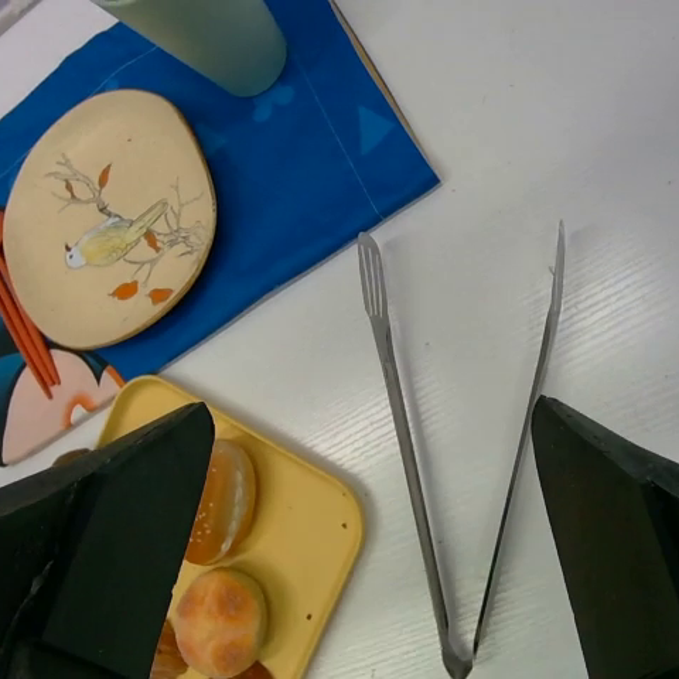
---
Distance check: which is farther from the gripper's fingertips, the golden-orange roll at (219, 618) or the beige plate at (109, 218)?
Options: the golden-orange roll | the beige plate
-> the beige plate
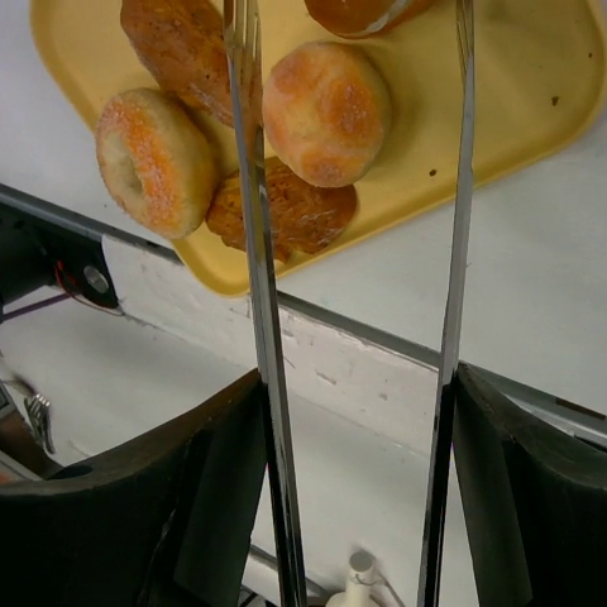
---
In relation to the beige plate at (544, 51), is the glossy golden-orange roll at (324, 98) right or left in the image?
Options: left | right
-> left
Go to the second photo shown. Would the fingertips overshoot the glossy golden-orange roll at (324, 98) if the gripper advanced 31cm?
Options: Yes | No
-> Yes
